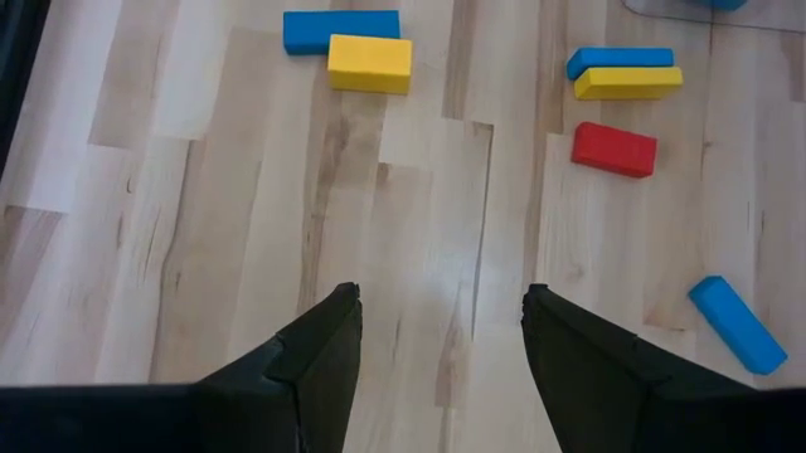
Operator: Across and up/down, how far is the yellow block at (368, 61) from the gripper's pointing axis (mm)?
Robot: left: 39, up: 70
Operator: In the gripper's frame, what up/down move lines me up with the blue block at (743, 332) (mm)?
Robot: down: 119
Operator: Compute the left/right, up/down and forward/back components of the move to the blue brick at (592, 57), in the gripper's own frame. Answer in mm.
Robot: right: 133, up: 75, forward: 245
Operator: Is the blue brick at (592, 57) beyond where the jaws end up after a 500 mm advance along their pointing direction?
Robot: No
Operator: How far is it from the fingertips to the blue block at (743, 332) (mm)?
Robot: 313
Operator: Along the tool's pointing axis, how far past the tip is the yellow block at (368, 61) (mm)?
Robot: 225
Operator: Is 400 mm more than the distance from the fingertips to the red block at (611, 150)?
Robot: Yes
